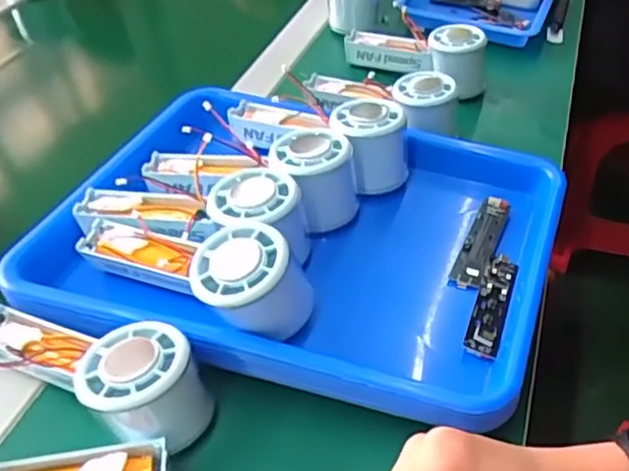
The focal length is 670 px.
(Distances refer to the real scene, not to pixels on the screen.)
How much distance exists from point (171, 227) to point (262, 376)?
0.129m

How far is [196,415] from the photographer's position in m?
0.409

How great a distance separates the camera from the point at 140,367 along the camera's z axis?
1.284ft

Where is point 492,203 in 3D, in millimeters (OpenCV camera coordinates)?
(142, -25, 510)

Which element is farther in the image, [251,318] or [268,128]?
[268,128]

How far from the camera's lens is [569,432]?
1.182 meters

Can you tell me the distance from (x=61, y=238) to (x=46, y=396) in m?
0.103

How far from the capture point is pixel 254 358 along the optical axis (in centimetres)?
41.0

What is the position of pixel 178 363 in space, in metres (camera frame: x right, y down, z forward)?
(-0.069, 0.070, 0.392)

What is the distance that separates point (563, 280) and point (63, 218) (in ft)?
4.076

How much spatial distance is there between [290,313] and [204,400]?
0.229ft

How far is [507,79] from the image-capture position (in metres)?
0.701

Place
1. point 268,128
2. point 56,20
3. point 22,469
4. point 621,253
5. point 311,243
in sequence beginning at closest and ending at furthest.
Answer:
point 22,469 < point 311,243 < point 268,128 < point 56,20 < point 621,253

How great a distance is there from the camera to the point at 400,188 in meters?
0.547

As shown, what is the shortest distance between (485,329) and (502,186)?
0.541 ft

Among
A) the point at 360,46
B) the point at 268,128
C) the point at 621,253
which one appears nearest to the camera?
the point at 268,128

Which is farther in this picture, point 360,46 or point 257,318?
point 360,46

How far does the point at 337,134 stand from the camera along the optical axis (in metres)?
0.505

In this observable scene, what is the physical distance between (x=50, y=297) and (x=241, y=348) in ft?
0.411

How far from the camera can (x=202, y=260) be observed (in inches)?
16.53

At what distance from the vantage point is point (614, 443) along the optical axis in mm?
332

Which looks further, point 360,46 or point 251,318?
point 360,46

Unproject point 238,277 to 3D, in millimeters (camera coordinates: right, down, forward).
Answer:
(-39, 25, 404)
